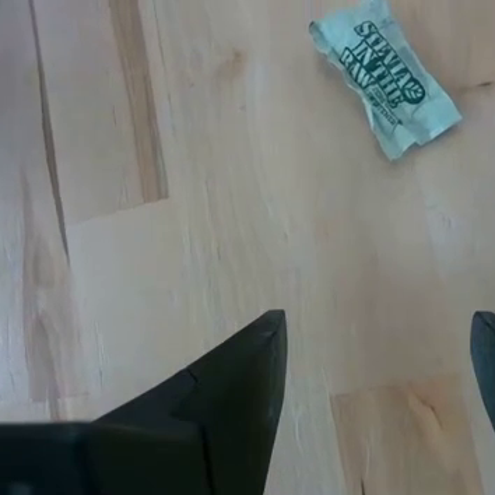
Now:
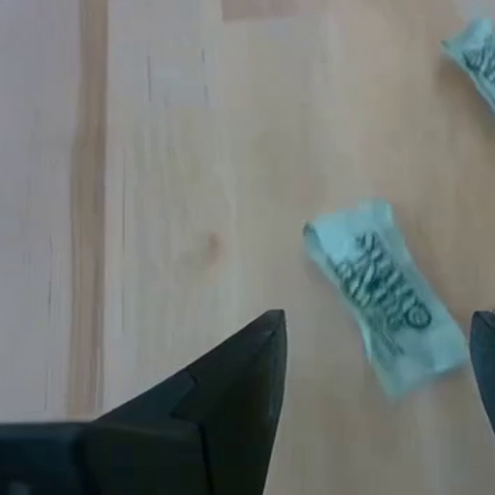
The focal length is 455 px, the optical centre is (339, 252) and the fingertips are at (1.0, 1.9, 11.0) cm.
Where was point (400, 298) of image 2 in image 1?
[397, 77]
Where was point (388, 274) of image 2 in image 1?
[384, 56]
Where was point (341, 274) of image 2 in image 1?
[344, 61]
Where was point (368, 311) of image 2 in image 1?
[369, 90]
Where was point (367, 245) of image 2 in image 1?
[364, 32]
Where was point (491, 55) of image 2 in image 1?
out of view
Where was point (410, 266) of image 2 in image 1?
[405, 49]
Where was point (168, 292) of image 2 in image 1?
[206, 100]
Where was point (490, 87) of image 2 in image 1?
out of view
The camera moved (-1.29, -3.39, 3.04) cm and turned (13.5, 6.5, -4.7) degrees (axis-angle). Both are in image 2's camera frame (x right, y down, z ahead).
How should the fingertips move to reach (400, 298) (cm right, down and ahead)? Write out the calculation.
Same point in image 1: (397, 77)
Lens distortion: small
Corrected for the turn = (397, 77) rotated by (-13.5, -6.5, 4.7) degrees = (352, 196)
Disparity in y = 196 − 298 = -102 px
Pixels from centre = 196 − 252 = -56 px
Depth = (focal length × move down − pixels from centre × move ahead) ÷ disparity = (455 × (-3.39) − (-56) × 3.04) ÷ (-102) = (-1542.45 − (-170.24)) ÷ (-102) = -1372.21 ÷ (-102) = 13.5 cm
Right of the camera = (x − centre x) × depth ÷ focal length = (400 − 339) × 13.5 ÷ 455 = 1.8 cm
Down from the camera = (y − centre y) × depth ÷ focal length = (298 − 252) × 13.5 ÷ 455 = 1.4 cm
Offset = (right, down, depth) − fingertips = (1.8, 1.4, 13.5) − (1.0, 1.9, 11.0) = (0.8, -0.5, 2.5) cm
Between the fingers? no
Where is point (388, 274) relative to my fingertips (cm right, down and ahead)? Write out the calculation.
Same point in image 1: (384, 56)
Lens distortion: small
Corrected for the turn = (384, 56) rotated by (-13.5, -6.5, 4.7) degrees = (341, 176)
Disparity in y = 176 − 274 = -98 px
Pixels from centre = 176 − 252 = -76 px
Depth = (focal length × move down − pixels from centre × move ahead) ÷ disparity = (455 × (-3.39) − (-76) × 3.04) ÷ (-98) = (-1542.45 − (-231.04)) ÷ (-98) = -1311.41 ÷ (-98) = 13.4 cm
Right of the camera = (x − centre x) × depth ÷ focal length = (388 − 339) × 13.4 ÷ 455 = 1.4 cm
Down from the camera = (y − centre y) × depth ÷ focal length = (274 − 252) × 13.4 ÷ 455 = 0.6 cm
Offset = (right, down, depth) − fingertips = (1.4, 0.6, 13.4) − (1.0, 1.9, 11.0) = (0.4, -1.3, 2.4) cm
Between the fingers? no
